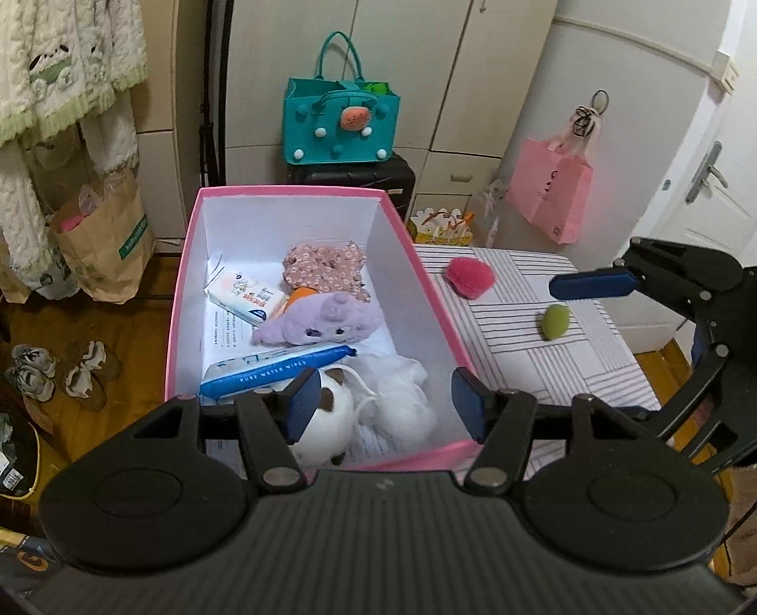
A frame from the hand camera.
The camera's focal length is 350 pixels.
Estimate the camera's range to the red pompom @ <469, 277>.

The depth is 44.1 cm.

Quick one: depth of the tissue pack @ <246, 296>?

About 34.7 cm from the camera.

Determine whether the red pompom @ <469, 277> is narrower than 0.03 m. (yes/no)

No

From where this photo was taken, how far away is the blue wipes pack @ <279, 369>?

Maybe 24.8 cm.

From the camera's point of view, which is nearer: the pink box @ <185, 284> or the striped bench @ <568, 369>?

Pretty sure it's the pink box.

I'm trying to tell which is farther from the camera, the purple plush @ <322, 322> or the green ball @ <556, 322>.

The green ball is the more distant one.

